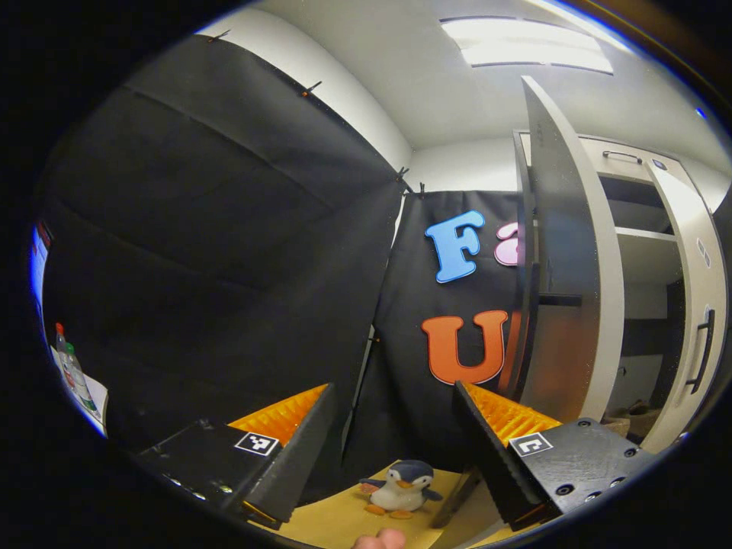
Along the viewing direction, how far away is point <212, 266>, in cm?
57.7 centimeters
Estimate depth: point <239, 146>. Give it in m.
0.548 meters
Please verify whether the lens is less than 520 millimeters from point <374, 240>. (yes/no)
no
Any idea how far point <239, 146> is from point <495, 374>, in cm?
131.7 centimeters
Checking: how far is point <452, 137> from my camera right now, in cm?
199.9 centimeters
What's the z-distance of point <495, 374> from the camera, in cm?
84.5 centimeters
